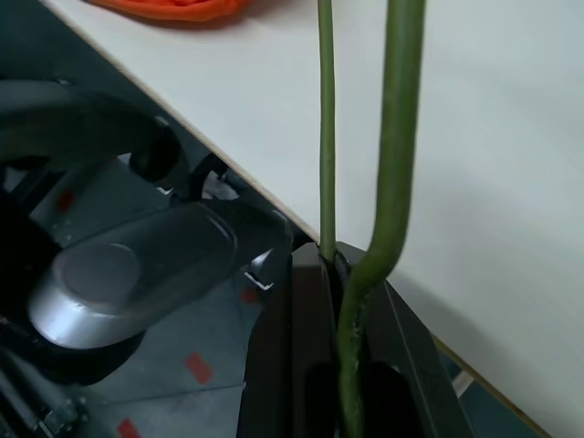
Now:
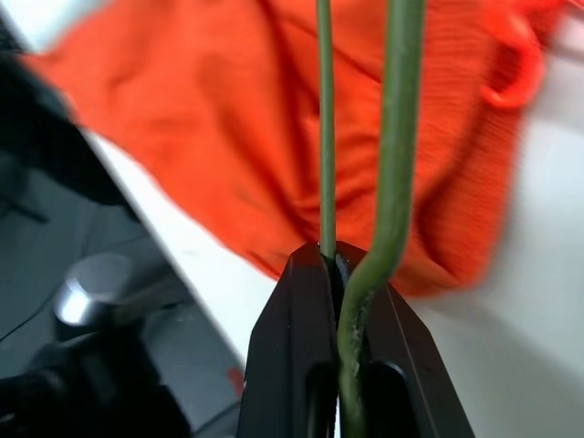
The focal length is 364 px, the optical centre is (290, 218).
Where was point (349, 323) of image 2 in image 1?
on the gripper
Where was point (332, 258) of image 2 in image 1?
on the gripper
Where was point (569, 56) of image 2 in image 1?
out of view
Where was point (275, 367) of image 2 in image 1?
on the gripper
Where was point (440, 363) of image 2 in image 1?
on the gripper
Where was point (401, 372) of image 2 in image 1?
on the gripper
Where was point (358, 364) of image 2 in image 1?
on the gripper
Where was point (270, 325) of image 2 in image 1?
on the gripper
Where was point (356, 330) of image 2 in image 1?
on the gripper
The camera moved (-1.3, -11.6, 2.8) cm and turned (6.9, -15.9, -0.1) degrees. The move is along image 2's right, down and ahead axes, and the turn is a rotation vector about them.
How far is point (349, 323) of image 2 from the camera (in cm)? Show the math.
Match in image 1: it moves with the camera, so can't triangulate
Depth by eye ≈ 6.1 cm
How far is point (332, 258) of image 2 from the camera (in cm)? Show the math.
Match in image 1: it moves with the camera, so can't triangulate
Depth by eye ≈ 8.6 cm
